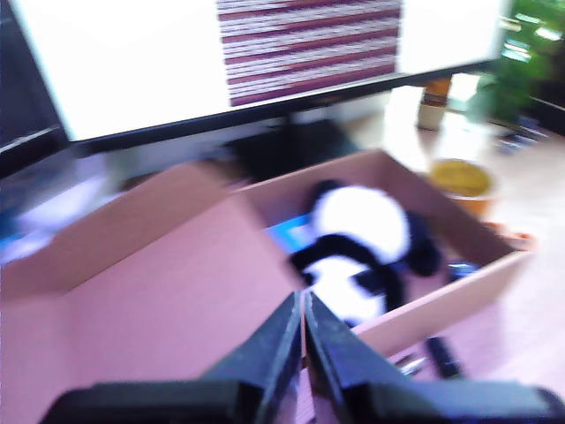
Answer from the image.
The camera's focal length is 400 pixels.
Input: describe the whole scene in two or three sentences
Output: An open cardboard box with a plush panda inside sits on a desk, with dark gripper fingers in the foreground. Behind it is a monitor with a bright screen, and there's a green plant at the upper right. The image is blurry and overexposed in places.
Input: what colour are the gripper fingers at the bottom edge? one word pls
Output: Black
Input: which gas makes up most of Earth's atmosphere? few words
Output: Nitrogen, about 78%
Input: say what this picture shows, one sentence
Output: A blurry wrist-camera view of a black-and-white plush panda in an open cardboard box on a desk, with a monitor behind it.
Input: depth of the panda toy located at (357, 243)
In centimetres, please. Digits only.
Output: 36.2
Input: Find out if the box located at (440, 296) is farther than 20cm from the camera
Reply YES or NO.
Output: YES
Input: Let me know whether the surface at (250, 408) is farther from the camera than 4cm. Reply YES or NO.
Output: YES
